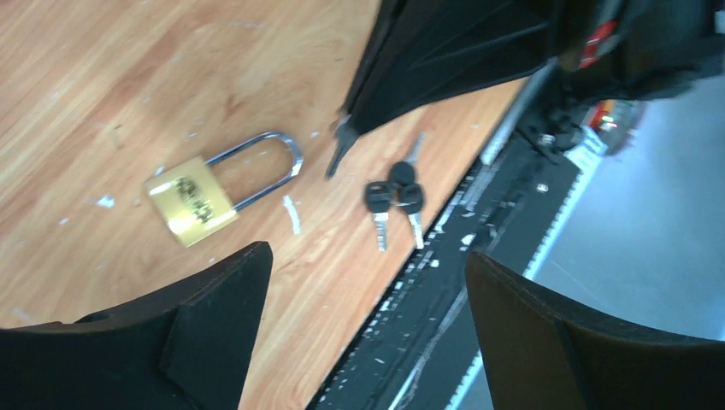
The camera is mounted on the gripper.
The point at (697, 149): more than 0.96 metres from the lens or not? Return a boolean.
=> false
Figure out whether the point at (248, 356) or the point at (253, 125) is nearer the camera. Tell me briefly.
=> Closer: the point at (248, 356)
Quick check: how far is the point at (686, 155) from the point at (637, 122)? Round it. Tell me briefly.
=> ~0.10 metres
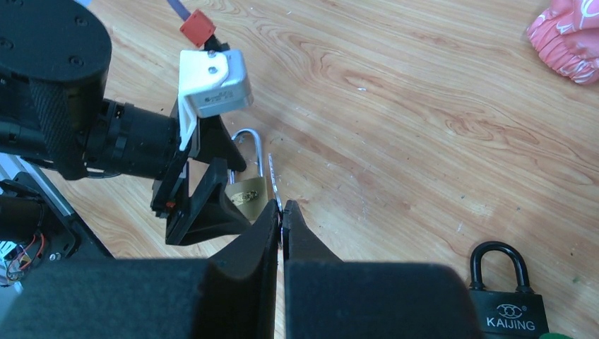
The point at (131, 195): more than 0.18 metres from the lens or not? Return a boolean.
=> true
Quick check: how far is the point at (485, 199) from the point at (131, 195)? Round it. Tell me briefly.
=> ~0.43 metres
